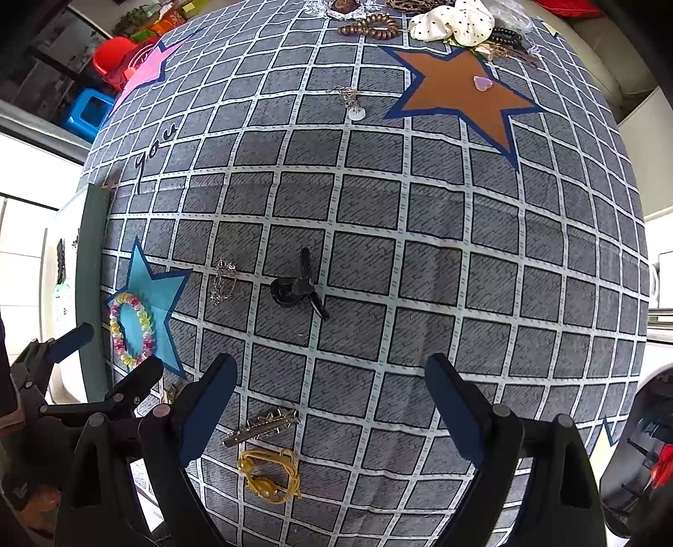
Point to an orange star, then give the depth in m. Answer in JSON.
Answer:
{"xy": [458, 95], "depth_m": 0.146}

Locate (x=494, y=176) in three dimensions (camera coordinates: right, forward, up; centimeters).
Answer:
(11.3, 13.9, 7.5)

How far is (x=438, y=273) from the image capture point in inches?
5.70

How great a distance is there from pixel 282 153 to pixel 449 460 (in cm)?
24.7

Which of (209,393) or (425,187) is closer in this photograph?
(209,393)

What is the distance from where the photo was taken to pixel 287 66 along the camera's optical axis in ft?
0.566

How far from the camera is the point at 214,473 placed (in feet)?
0.545

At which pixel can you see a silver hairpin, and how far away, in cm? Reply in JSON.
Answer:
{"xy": [263, 425], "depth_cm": 15.3}

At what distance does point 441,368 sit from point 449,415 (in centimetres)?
2.0

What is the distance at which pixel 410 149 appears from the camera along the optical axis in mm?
151

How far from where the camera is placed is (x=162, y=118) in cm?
20.2

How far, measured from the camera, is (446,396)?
8.5 centimetres

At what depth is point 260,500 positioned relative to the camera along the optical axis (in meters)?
0.156

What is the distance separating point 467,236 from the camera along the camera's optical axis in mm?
142

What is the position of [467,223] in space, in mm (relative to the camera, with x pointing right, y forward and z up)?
(86, 142, 40)

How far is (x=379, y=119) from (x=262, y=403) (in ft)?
0.711

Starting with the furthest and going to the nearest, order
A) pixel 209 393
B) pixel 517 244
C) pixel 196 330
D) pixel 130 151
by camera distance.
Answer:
1. pixel 130 151
2. pixel 196 330
3. pixel 517 244
4. pixel 209 393

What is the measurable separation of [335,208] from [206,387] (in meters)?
0.124

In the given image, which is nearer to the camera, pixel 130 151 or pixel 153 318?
pixel 153 318
